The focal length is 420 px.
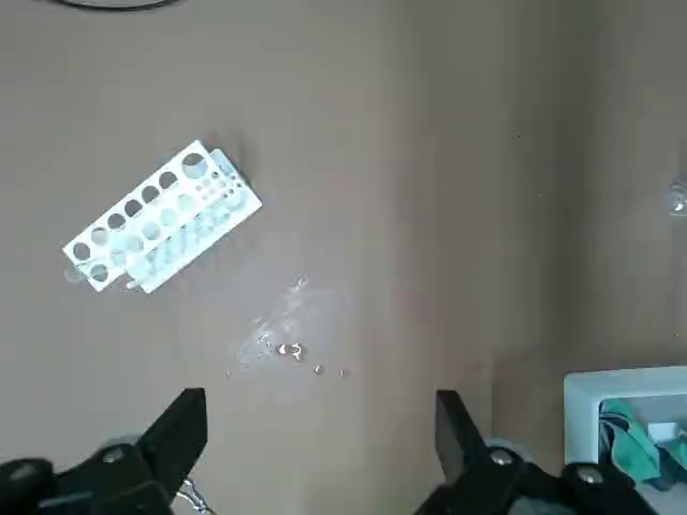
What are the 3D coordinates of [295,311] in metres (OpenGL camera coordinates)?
(-0.074, -0.072, -0.626)

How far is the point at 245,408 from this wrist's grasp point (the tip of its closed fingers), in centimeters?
54.7

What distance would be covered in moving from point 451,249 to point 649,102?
13.38 inches

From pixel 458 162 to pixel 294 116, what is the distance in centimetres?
24.0

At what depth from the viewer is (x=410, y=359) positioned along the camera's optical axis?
638 mm

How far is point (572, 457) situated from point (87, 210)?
816 mm

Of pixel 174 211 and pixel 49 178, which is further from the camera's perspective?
pixel 49 178

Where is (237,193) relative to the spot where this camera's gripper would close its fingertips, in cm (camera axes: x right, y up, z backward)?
(-14.0, 14.7, -41.7)

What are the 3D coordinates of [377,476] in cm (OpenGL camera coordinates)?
(5.2, -34.6, -67.1)

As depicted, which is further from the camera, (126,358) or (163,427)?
(126,358)

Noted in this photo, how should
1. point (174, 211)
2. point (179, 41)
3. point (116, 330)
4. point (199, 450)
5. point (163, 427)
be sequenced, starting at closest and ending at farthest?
point (163, 427) → point (199, 450) → point (174, 211) → point (179, 41) → point (116, 330)

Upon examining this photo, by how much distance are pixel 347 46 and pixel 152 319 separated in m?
0.484

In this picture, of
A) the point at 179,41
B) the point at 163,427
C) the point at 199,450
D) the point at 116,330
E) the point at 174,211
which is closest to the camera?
the point at 163,427

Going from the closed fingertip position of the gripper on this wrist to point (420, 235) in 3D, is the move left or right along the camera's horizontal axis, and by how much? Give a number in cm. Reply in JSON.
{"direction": "right", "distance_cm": 11.7}

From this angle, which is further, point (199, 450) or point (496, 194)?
point (496, 194)

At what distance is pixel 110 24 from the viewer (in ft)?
1.834

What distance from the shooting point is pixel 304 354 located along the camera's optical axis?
0.637m

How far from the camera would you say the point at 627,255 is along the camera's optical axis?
611 millimetres

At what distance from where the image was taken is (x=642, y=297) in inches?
24.46

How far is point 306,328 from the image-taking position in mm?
630

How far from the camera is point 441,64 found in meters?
0.568

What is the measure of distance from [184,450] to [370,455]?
602 mm

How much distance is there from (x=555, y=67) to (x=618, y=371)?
461 millimetres

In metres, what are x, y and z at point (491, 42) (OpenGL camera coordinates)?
(0.198, 0.301, -0.563)

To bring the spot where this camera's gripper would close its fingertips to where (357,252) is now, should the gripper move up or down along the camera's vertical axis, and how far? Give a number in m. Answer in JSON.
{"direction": "up", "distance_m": 0.066}

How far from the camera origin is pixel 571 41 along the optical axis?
22.13 inches

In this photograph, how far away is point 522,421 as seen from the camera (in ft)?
2.145
